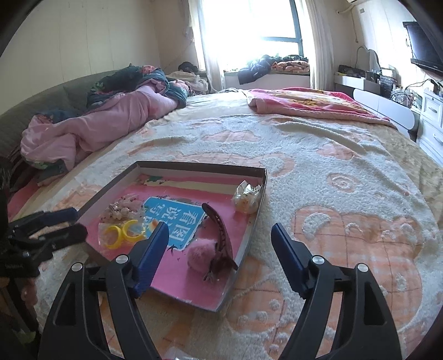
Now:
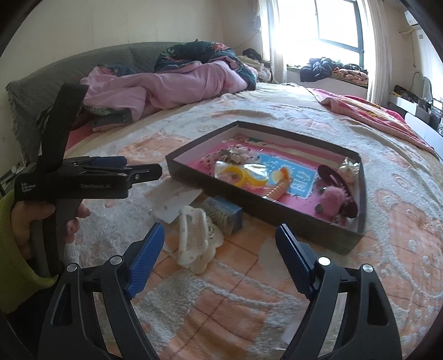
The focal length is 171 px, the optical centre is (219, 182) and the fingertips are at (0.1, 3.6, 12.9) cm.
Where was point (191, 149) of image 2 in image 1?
[92, 206]
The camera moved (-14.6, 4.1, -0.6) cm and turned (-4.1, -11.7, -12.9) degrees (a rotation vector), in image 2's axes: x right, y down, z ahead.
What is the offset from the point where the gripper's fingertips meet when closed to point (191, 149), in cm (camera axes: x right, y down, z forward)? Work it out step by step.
Same point in image 1: (92, 206)
Lens distortion: too large to triangulate
Estimated depth ≈ 31.7 cm
Right of the camera ≈ -5.4 cm
Down from the camera ≈ -6.2 cm
From the fingertips = (right, down, depth) − fingertips = (-5.4, -6.2, 31.7) − (0.1, 3.6, 12.9) = (-5.5, -9.8, 18.8) cm
Between the fingers? no
